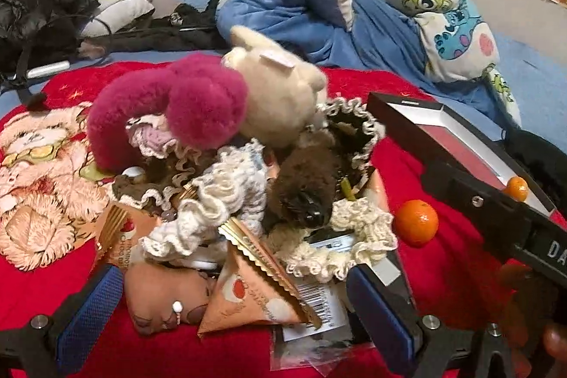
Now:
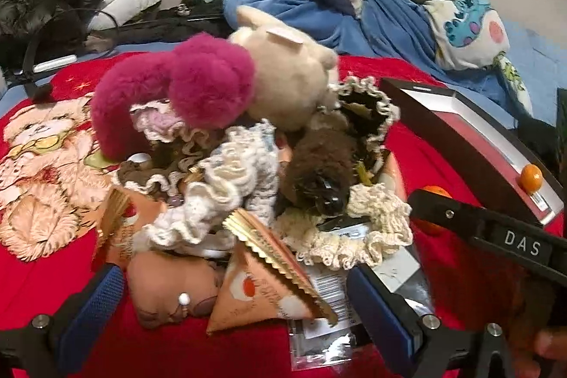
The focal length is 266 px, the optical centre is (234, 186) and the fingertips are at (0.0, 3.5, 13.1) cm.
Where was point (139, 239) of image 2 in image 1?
[136, 251]
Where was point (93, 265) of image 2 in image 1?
[91, 274]
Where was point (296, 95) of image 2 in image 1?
[286, 115]
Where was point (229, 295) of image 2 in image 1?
[220, 297]
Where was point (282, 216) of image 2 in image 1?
[274, 233]
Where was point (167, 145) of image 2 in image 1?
[161, 160]
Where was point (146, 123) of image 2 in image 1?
[141, 139]
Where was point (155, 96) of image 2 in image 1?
[149, 111]
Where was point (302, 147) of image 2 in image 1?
[288, 164]
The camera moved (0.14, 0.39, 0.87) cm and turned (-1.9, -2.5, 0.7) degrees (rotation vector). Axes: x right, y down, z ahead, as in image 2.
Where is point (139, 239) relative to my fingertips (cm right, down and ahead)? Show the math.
In image 1: (136, 251)
Lens distortion: too large to triangulate
Depth by eye ~ 11.2 cm
Right of the camera ~ -4.3 cm
Down from the camera ~ 2.4 cm
Offset = (right, down, depth) - fingertips = (-4.3, 2.4, 11.2) - (0.0, 3.5, 13.1) = (-4.3, -1.1, -1.9) cm
Between the fingers? maybe
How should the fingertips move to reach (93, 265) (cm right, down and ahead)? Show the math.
In image 1: (91, 274)
Lens distortion: too large to triangulate
Depth by eye ~ 11.7 cm
Right of the camera ~ -7.2 cm
Down from the camera ~ 4.0 cm
Offset = (right, down, depth) - fingertips = (-7.2, 4.0, 11.7) - (0.0, 3.5, 13.1) = (-7.2, 0.5, -1.4) cm
Between the fingers? no
